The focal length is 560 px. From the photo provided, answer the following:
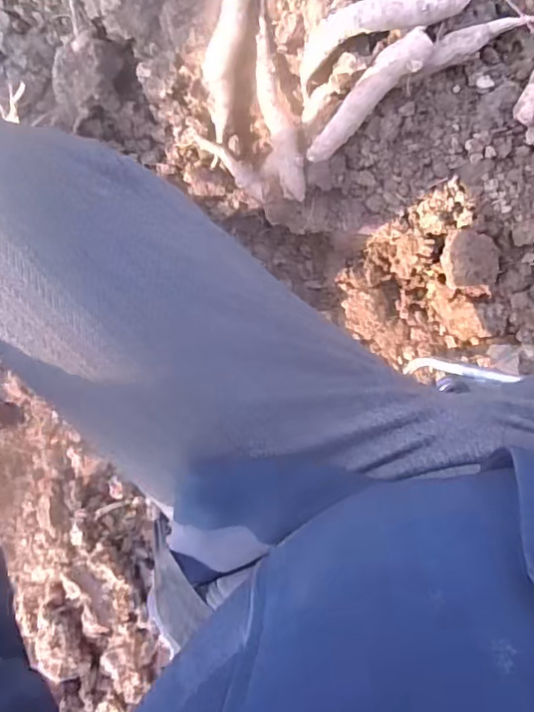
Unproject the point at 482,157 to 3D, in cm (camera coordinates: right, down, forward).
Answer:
(25.3, -23.5, 63.0)

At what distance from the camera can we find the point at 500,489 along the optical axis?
0.236 meters

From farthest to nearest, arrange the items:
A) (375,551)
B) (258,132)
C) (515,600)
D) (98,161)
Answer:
(258,132) > (98,161) > (375,551) > (515,600)

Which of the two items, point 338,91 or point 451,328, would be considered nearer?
point 338,91

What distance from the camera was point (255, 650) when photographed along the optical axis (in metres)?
0.198

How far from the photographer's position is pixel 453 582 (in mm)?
209

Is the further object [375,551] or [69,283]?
[69,283]

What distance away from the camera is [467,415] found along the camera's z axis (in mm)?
427

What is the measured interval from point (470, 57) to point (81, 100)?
19.46 inches

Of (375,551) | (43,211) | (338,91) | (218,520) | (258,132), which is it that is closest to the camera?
(375,551)

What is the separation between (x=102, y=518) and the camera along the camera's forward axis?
0.726 m

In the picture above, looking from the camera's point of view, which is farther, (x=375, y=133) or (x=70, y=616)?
(x=70, y=616)

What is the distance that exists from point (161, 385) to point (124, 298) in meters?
0.059

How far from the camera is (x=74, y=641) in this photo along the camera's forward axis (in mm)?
731

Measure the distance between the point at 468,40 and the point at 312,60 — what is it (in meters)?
0.175

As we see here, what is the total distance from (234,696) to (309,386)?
237 mm

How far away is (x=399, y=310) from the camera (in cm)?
78.5

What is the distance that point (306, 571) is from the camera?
225 mm

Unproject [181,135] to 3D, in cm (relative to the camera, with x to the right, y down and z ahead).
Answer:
(-12.0, -31.2, 75.2)

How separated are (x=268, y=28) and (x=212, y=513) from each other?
0.554 meters

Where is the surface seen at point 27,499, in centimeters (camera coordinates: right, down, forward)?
(-29.7, 16.9, 74.3)

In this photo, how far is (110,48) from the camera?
70.7 centimetres

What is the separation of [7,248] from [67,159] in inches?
2.83
